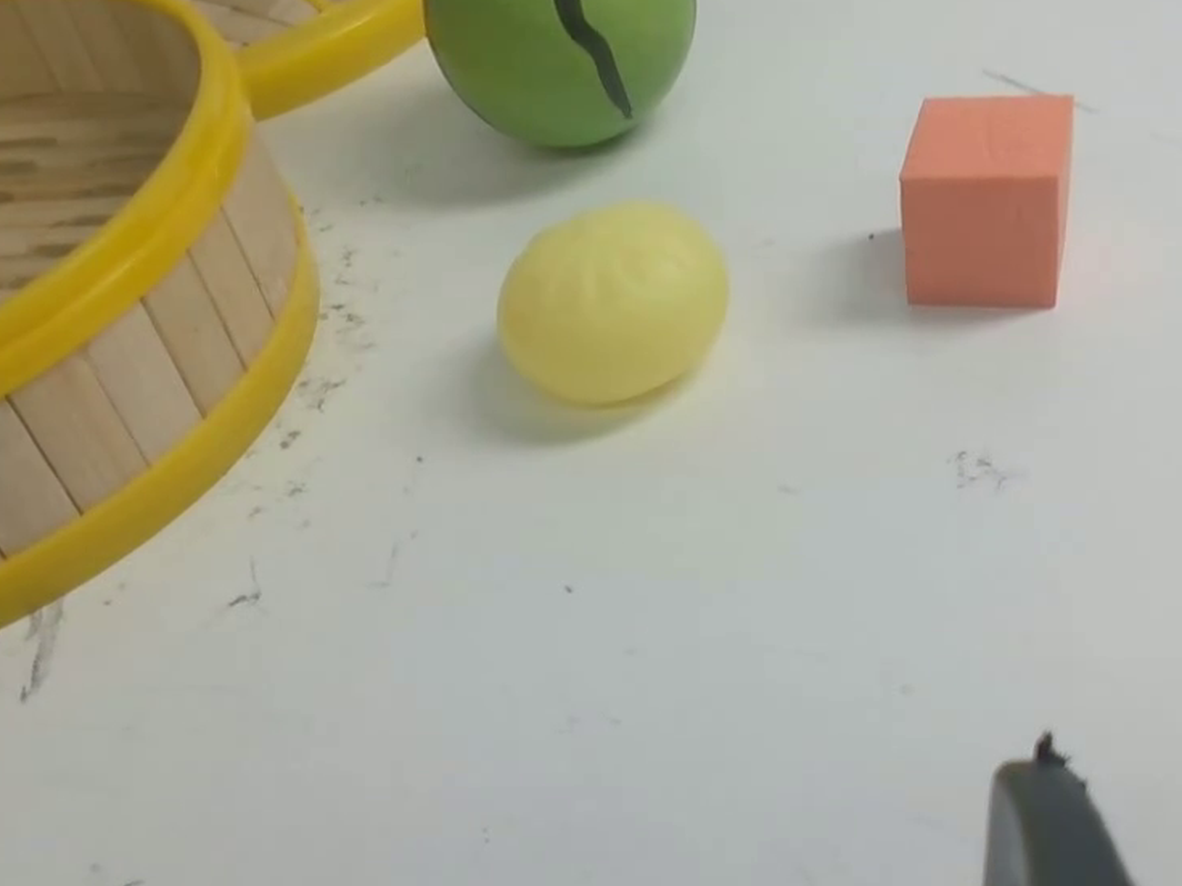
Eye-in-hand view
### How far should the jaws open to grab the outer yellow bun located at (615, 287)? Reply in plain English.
Edge to edge, the outer yellow bun located at (615, 287) spans 0.052 meters.

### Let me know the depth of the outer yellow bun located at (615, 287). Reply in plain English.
The camera is separated from the outer yellow bun located at (615, 287) by 0.310 meters.

